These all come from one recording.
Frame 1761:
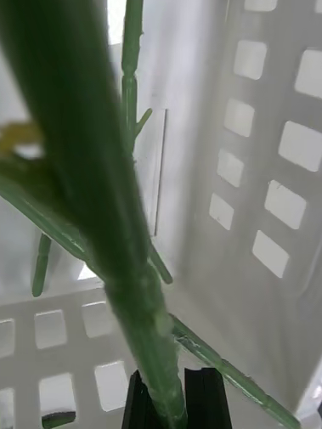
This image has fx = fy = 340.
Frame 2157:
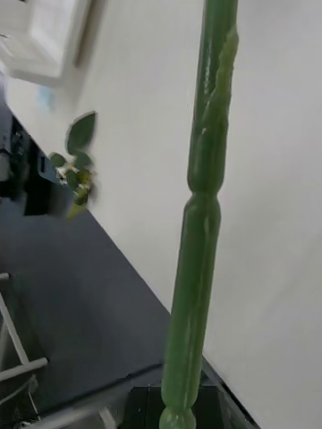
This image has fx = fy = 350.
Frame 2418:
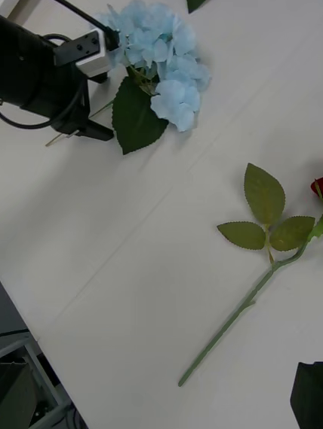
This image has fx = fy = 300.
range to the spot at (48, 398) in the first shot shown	15.3 cm.
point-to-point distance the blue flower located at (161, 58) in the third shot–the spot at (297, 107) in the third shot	18.1 cm.
